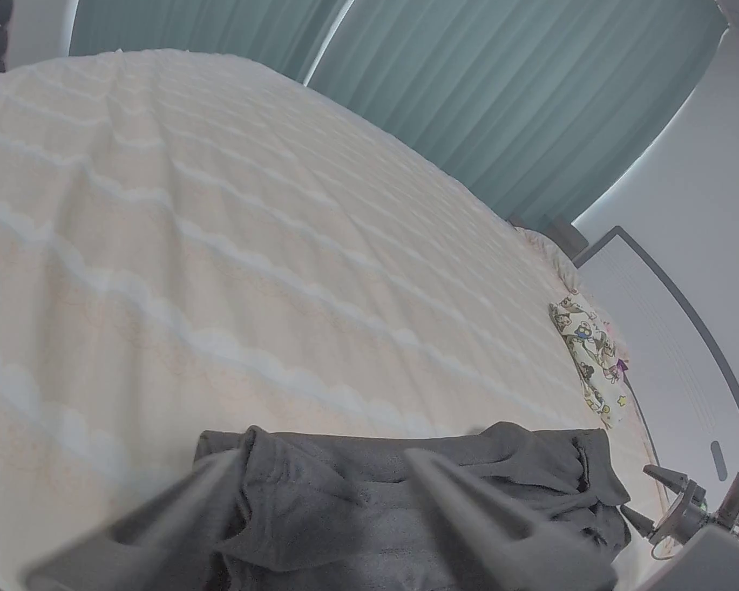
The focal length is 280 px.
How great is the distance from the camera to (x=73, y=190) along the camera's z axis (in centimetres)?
12.6

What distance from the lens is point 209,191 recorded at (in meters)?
0.218

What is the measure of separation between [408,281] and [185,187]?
0.242 metres

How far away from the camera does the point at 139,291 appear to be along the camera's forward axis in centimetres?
12.4

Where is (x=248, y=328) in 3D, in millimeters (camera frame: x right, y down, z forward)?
(-73, 20, 158)

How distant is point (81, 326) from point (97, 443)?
61mm

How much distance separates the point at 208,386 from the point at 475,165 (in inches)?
69.79

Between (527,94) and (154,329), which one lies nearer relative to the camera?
(154,329)

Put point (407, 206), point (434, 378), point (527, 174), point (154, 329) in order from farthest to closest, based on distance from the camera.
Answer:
point (527, 174)
point (407, 206)
point (434, 378)
point (154, 329)

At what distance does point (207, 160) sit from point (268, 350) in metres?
0.226

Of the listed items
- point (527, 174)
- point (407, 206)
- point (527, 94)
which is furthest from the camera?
point (527, 174)

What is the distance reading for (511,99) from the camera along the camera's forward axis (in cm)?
127.2

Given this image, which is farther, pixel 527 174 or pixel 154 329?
pixel 527 174

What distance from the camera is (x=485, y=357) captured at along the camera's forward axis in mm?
316

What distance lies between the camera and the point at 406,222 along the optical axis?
0.437 m

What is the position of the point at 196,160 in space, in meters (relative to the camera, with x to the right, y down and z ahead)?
(-0.171, -0.143, 0.237)

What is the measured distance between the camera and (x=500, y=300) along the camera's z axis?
47.8 cm

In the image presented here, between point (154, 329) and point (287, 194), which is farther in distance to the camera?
point (287, 194)

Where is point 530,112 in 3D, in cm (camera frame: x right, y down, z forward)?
(90.9, -99.4, 130.6)

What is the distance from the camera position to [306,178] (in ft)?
1.119

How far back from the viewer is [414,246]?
1.284ft

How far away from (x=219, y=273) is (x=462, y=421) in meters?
0.224

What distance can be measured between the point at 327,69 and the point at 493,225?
3.596 feet
